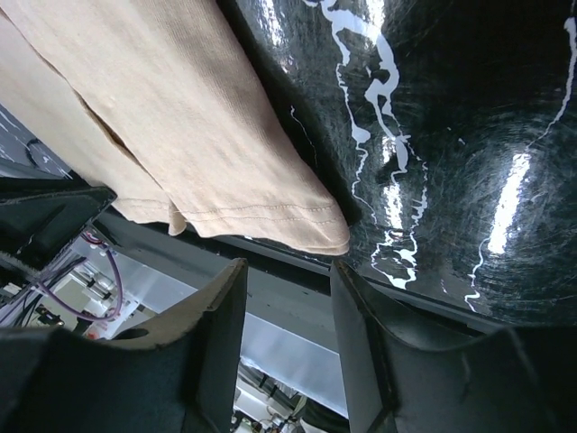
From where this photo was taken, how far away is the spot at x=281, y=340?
43.2 cm
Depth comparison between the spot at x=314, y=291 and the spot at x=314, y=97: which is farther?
the spot at x=314, y=291
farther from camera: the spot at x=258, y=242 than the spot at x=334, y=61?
yes
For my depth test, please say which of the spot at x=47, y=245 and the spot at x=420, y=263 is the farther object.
the spot at x=47, y=245
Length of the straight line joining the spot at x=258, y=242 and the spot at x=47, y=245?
17.0 cm
